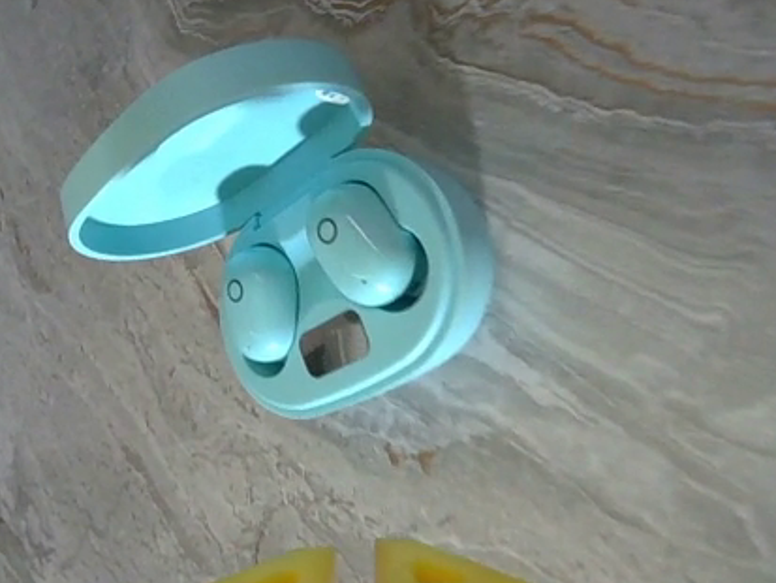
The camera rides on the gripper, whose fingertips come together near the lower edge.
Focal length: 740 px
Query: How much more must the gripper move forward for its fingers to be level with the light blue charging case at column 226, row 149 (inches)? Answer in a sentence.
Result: The approach depth from the fingertips to the light blue charging case at column 226, row 149 is about 2.4 in.
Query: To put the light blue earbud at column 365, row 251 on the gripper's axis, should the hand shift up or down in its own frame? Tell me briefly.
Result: Shift up.
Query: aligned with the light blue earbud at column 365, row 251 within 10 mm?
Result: no
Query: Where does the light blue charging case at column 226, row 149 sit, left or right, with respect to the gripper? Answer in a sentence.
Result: Compared with the jaws, the light blue charging case at column 226, row 149 is off to the left.
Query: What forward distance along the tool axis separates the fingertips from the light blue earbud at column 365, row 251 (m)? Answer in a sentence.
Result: For the fingertips to be even with the light blue earbud at column 365, row 251, the arm must advance 0.039 m.
